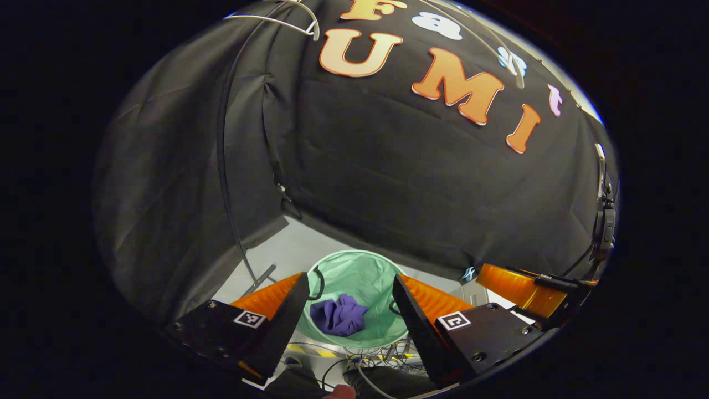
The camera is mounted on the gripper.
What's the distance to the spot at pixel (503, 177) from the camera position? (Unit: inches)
I'd estimate 23.4 in.
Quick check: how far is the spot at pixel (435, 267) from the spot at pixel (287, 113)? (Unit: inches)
Estimated: 51.9 in.
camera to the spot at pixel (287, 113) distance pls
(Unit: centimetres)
Its depth is about 67.4 cm.
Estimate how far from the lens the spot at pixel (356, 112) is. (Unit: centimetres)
About 61.3 cm from the camera.
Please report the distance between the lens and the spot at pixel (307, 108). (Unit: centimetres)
Approximately 64.0 cm.
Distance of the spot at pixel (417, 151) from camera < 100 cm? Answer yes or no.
Yes.
